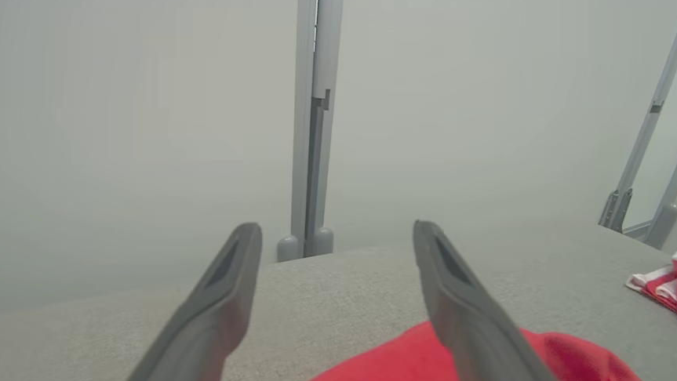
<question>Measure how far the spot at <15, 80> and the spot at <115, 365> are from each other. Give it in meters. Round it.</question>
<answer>0.39m</answer>
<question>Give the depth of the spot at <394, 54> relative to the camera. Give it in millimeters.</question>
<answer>667mm</answer>
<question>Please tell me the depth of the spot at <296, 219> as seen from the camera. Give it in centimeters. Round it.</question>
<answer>71cm</answer>
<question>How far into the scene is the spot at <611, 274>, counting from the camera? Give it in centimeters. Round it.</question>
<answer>42cm</answer>
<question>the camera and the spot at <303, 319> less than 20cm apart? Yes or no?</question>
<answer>no</answer>
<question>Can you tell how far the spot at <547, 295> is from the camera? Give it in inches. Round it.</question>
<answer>15in</answer>
